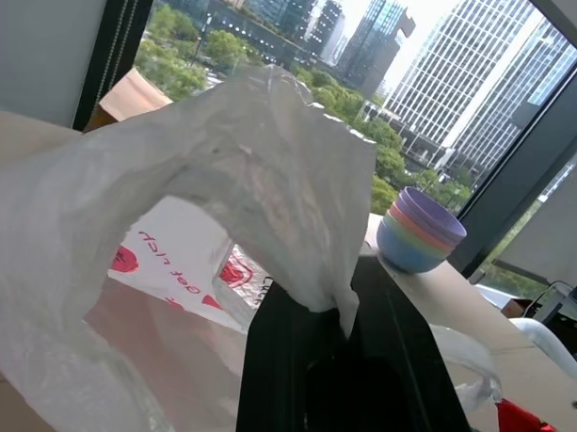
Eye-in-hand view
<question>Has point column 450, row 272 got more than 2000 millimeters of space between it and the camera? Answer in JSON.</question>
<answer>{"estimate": false}</answer>
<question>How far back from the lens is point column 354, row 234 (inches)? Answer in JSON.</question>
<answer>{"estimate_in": 2.8}</answer>
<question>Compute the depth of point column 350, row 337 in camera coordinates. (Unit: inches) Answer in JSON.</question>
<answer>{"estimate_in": 2.5}</answer>
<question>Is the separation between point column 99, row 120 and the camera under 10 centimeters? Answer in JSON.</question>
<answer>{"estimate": false}</answer>
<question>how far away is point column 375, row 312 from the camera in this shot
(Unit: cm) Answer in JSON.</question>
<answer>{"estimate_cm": 6.4}</answer>
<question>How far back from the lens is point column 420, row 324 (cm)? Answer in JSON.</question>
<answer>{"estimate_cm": 6.3}</answer>
